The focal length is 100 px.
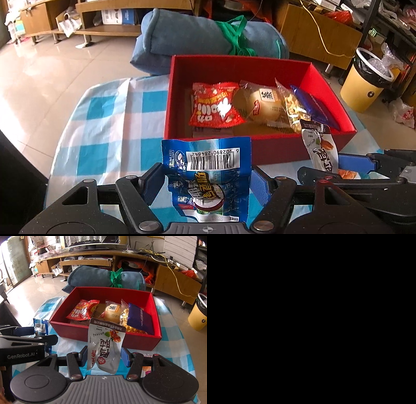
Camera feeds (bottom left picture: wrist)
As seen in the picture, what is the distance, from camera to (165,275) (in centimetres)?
57.7

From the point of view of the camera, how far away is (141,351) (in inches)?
9.13

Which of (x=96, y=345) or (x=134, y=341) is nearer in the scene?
(x=96, y=345)

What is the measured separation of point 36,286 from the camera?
1220 mm

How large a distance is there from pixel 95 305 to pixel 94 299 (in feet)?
0.243

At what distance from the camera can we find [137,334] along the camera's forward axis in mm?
188

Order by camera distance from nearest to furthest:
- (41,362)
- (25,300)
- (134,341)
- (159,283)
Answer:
(41,362) < (134,341) < (159,283) < (25,300)

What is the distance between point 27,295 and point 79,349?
4.904 ft

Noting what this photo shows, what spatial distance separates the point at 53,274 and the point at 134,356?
5.528 ft

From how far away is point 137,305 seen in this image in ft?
1.087

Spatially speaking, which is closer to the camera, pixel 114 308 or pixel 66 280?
pixel 114 308

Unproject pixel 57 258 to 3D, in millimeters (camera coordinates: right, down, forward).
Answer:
(-743, -1054, 1103)

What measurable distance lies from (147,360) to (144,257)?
0.819 m

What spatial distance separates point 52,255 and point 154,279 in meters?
1.381

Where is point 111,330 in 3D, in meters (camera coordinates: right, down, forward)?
(0.010, 0.007, 0.145)

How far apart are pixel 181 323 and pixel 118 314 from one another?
731mm

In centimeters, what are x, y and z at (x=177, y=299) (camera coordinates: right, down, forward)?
(81.9, -29.5, 82.8)

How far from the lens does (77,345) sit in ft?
0.839

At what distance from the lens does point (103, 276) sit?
38.6 cm

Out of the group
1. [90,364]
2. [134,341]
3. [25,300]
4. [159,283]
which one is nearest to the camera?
[90,364]

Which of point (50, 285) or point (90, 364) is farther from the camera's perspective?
point (50, 285)

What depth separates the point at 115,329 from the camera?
0.484 ft

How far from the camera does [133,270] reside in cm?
74.8
